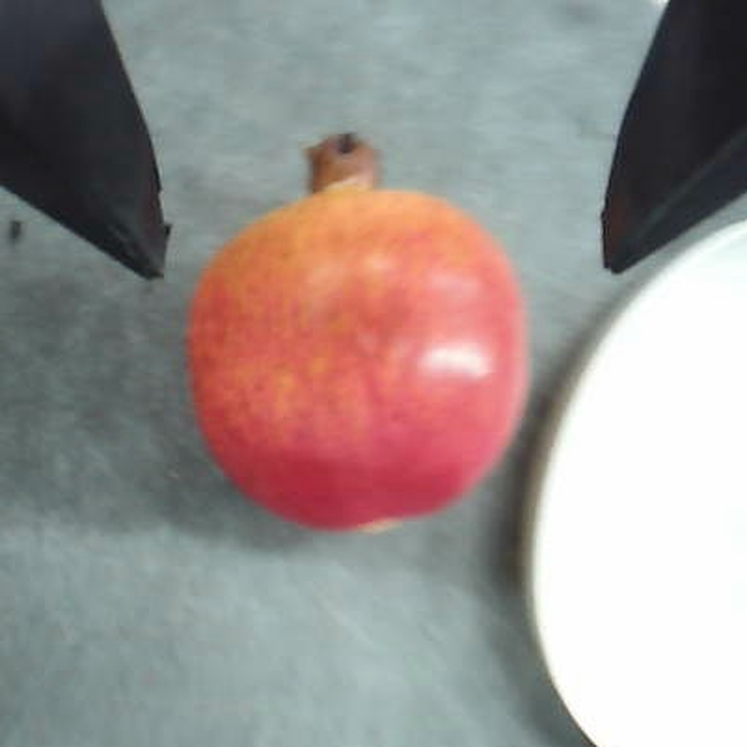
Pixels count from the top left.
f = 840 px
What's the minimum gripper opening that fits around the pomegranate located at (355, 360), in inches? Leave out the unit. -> 2.9
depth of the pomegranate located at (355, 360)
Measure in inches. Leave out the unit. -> 6.3
